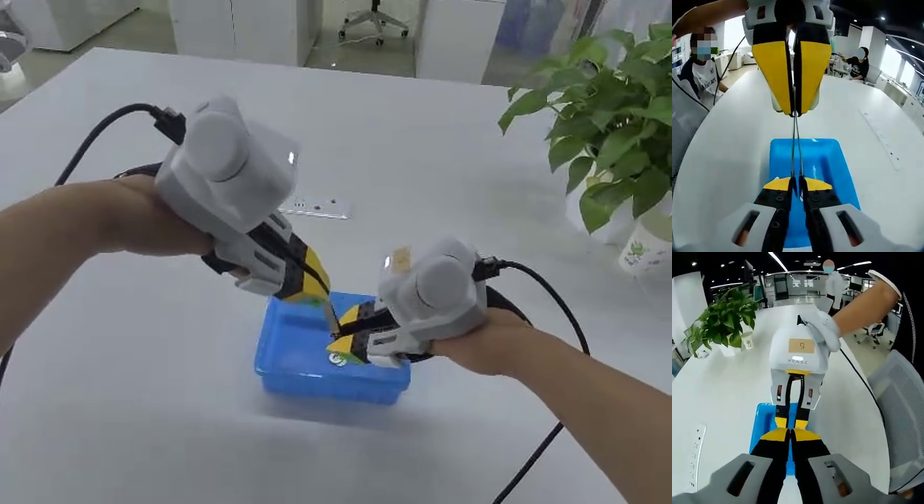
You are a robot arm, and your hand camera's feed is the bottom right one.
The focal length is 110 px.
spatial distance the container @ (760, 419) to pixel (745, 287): 6058 millimeters
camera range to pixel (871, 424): 253 millimeters
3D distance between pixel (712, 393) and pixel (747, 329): 461 millimeters
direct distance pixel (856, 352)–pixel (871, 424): 1855 millimeters
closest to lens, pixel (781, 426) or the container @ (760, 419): pixel (781, 426)
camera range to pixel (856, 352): 1793 millimeters
